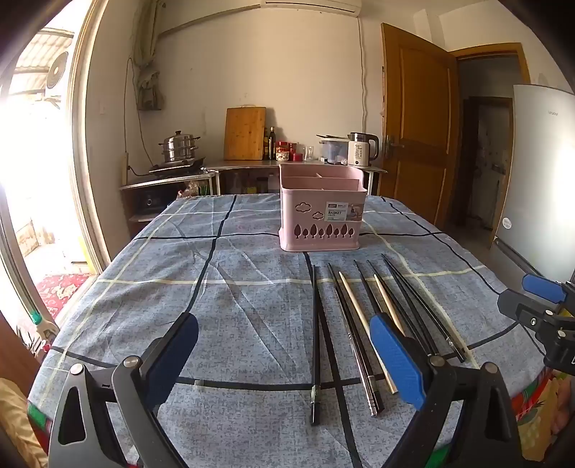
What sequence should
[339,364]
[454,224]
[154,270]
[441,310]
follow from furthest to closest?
[454,224] → [154,270] → [441,310] → [339,364]

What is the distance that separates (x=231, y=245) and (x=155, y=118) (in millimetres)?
1770

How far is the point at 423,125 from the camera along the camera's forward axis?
1226mm

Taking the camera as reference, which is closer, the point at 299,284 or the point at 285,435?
the point at 285,435

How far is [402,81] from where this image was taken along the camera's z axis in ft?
3.476

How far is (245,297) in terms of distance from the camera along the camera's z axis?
27.5 centimetres

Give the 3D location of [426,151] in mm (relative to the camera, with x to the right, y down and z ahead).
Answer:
(1095, -780, 1328)

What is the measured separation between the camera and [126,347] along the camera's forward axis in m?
0.184

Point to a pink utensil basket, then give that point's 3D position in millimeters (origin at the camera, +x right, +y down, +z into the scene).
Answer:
(321,211), at (61, -67, 358)

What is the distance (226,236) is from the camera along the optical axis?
16.68 inches

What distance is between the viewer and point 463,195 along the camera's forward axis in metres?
2.349

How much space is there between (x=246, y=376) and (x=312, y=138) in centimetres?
177.0

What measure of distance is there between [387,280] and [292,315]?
0.526 ft

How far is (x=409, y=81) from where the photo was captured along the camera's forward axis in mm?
1052

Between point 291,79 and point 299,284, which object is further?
point 291,79

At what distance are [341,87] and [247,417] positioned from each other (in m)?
1.993

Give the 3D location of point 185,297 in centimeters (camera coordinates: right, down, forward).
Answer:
(-13.2, 6.1, 27.0)

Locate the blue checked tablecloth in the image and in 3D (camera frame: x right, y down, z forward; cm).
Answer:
(179, 288), at (-14.9, 5.2, 28.6)

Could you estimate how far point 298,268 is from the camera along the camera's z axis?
1.101 feet
